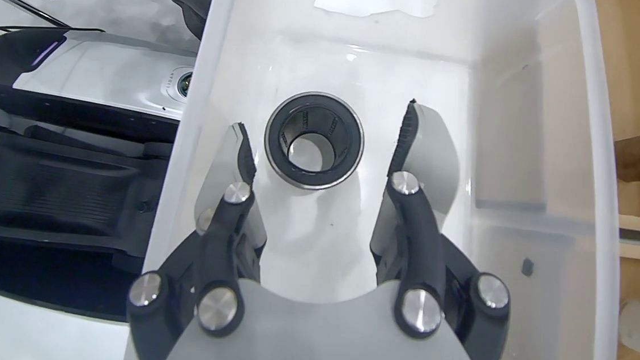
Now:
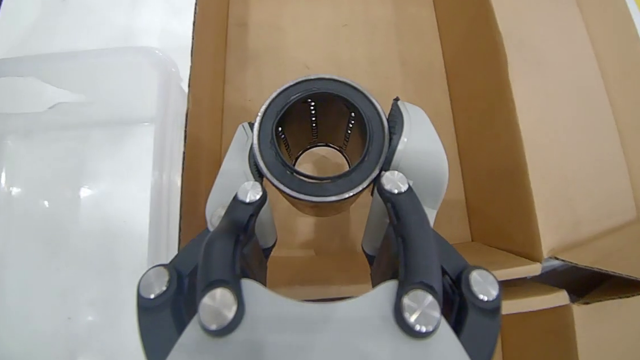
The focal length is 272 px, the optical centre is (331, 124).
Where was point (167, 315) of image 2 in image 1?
on the gripper
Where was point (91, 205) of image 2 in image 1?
[363, 119]
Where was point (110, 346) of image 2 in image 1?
[370, 259]
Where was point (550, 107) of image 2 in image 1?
out of view
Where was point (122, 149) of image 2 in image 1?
[394, 74]
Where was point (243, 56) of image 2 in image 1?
hidden
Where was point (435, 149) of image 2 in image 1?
moved
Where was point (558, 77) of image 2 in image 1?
out of view
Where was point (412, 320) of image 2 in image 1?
on the gripper
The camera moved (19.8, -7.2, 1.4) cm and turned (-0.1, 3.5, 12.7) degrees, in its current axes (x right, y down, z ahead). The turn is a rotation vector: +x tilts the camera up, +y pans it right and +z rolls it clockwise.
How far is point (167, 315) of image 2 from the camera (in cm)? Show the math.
Match in image 1: it moves with the camera, so can't triangulate
Estimated depth: about 6.2 cm
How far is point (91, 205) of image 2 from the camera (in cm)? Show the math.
Match in image 1: (363, 119)
Lens distortion: too large to triangulate
Estimated depth: about 20.4 cm
